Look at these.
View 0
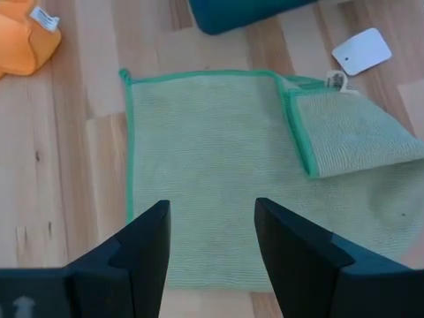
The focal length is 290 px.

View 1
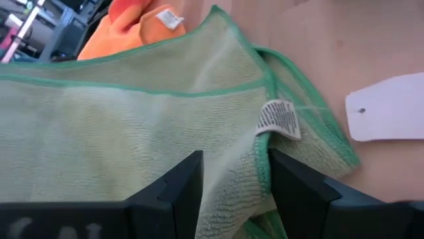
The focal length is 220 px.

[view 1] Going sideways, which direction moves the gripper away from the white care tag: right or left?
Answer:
left
